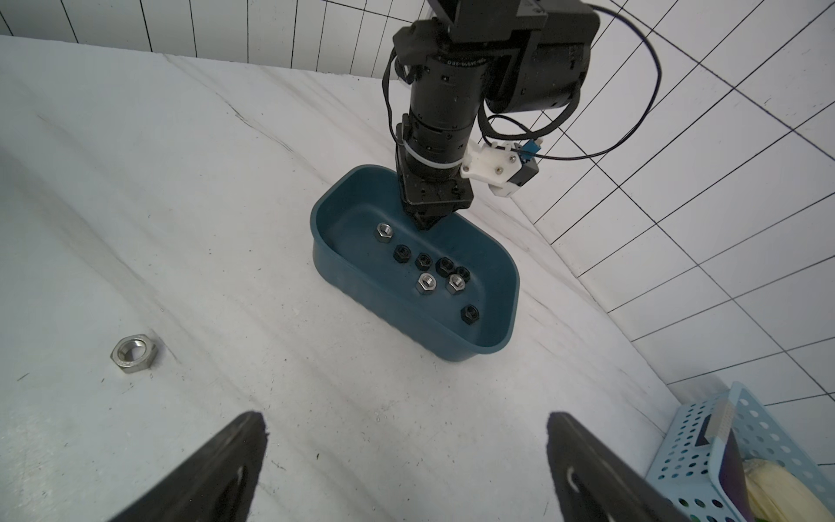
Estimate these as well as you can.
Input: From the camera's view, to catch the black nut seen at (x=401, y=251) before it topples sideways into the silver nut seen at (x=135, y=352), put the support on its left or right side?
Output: left
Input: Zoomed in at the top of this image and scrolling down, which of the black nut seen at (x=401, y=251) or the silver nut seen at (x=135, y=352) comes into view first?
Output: the black nut
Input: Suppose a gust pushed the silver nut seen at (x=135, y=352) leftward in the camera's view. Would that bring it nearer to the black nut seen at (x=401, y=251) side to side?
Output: no
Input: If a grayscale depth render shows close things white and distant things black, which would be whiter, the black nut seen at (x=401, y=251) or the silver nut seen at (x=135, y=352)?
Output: the silver nut
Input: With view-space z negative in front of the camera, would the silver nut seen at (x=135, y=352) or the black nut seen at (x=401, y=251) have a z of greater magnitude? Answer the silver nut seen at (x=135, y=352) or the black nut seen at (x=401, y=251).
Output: the black nut
